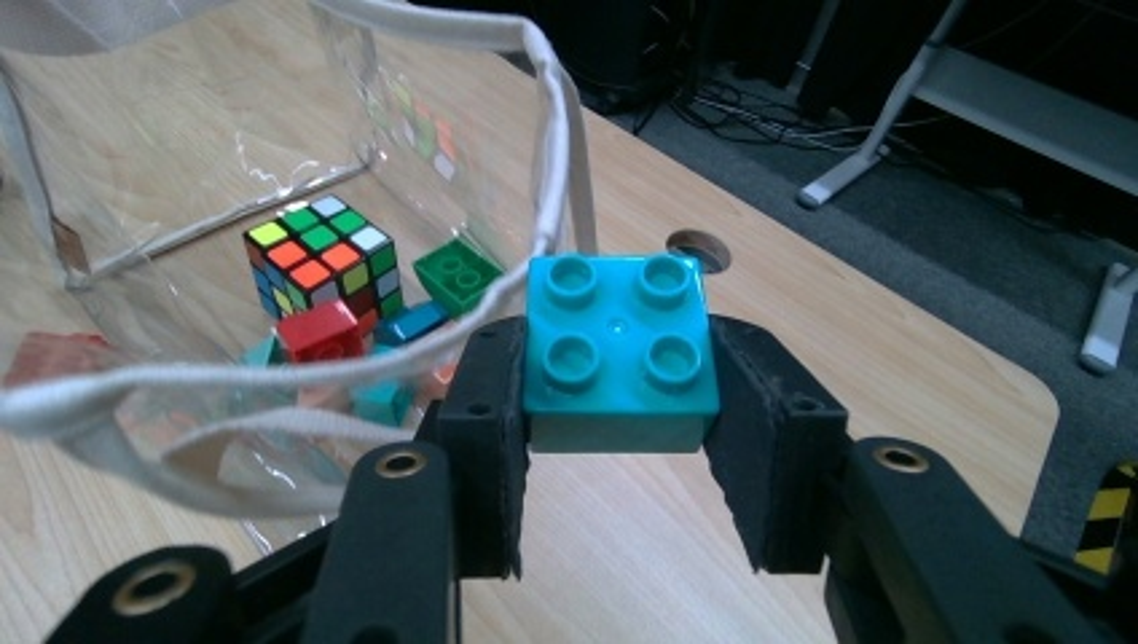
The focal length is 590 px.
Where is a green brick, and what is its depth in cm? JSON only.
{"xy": [460, 275], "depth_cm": 31.9}
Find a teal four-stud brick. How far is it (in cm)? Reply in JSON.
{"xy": [618, 352], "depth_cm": 9.1}
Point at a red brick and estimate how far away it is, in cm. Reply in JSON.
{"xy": [320, 331], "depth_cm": 25.8}
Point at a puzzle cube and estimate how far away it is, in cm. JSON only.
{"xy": [320, 256], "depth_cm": 29.6}
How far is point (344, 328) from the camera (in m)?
0.261
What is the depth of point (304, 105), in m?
0.477
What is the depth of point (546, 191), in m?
0.150
